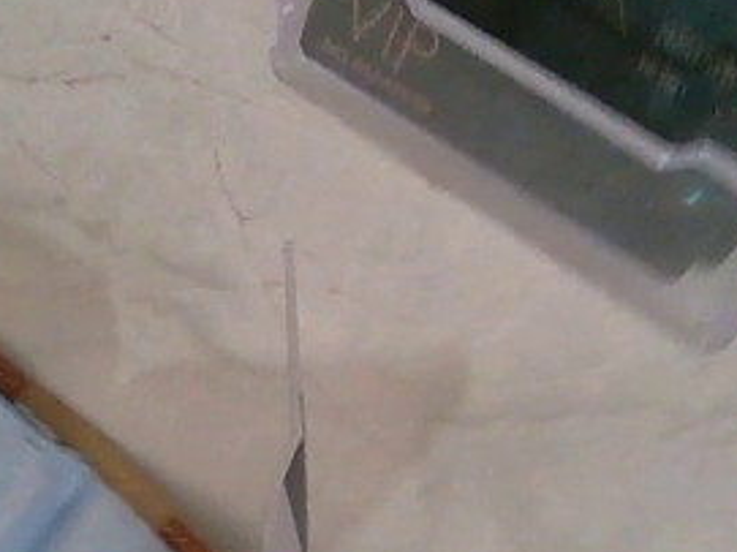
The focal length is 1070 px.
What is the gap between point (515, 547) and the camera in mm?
208

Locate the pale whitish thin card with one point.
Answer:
(292, 460)

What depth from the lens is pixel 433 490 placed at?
0.21 metres

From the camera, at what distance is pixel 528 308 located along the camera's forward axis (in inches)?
8.40

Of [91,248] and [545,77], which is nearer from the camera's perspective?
[545,77]

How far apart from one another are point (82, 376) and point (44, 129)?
5.4 cm

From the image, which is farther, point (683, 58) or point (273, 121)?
point (273, 121)

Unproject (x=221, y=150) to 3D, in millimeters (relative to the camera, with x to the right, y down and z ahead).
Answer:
(-31, -26, 224)

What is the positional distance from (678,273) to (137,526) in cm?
11.6

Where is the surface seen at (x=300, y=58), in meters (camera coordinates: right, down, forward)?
(-0.014, -0.044, 0.225)

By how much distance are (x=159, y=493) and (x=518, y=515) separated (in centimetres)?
7.3

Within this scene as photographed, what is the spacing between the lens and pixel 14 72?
0.756ft

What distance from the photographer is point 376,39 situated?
0.21 m

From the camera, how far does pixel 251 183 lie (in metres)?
0.22

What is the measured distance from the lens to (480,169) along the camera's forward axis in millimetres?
218

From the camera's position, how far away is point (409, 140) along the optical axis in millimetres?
220

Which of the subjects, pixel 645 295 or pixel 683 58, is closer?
pixel 683 58

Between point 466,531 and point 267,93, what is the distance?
9.8cm
